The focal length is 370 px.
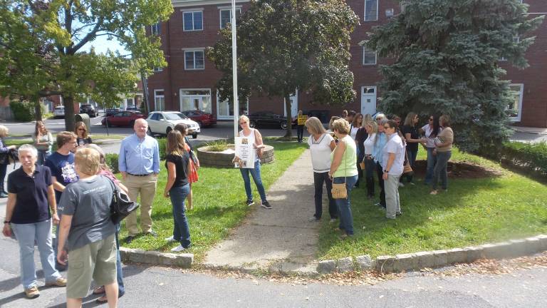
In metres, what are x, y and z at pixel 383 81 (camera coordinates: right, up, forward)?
(2.86, 1.88, 9.59)

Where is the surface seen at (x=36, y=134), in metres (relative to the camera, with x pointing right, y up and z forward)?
(-5.14, 0.42, 8.01)

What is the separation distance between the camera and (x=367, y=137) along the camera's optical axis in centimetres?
779

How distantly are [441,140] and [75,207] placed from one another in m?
6.49

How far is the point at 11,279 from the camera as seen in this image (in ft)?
15.0

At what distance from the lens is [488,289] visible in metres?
4.25

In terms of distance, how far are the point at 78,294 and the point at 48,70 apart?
16671mm

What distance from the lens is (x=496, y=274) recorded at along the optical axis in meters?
4.61

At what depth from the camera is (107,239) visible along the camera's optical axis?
11.3 feet

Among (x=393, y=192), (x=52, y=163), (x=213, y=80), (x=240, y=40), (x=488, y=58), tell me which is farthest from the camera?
(x=213, y=80)

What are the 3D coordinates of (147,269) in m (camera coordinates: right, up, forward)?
(-1.67, -1.53, 4.88)

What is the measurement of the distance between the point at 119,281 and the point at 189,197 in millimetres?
2530

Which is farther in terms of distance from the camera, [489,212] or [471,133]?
[471,133]

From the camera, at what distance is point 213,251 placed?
17.2 ft

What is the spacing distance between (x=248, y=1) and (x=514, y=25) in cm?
2500

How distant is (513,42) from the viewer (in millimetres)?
8453

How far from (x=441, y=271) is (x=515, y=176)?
6230mm

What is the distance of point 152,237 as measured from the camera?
561cm

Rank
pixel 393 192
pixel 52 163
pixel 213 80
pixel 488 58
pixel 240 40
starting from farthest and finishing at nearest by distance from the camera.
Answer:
pixel 213 80, pixel 240 40, pixel 488 58, pixel 393 192, pixel 52 163

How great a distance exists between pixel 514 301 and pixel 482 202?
3.32m

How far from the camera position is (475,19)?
8.77 meters

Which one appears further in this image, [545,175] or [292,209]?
[545,175]

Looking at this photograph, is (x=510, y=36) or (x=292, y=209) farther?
(x=510, y=36)
